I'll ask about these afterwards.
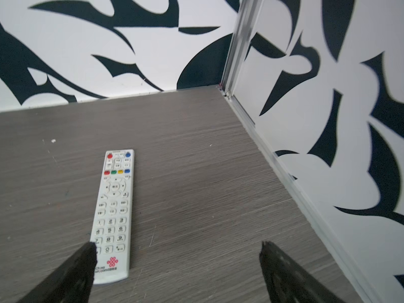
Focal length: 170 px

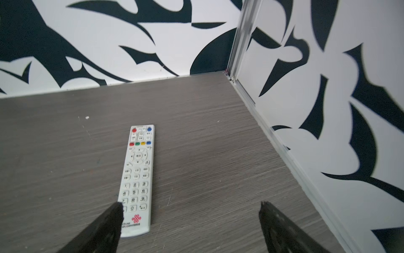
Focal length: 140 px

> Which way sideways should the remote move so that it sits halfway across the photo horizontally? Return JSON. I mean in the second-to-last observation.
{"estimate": "right"}
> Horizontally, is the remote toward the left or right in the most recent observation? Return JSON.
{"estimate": "left"}
